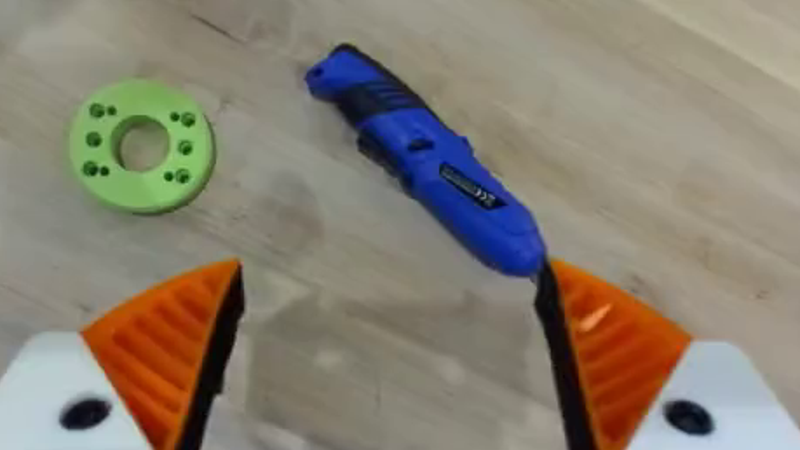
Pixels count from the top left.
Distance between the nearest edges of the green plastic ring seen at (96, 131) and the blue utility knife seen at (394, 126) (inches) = 3 inches
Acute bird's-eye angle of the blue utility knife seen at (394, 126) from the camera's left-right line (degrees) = 43 degrees
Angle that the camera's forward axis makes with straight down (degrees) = 13 degrees
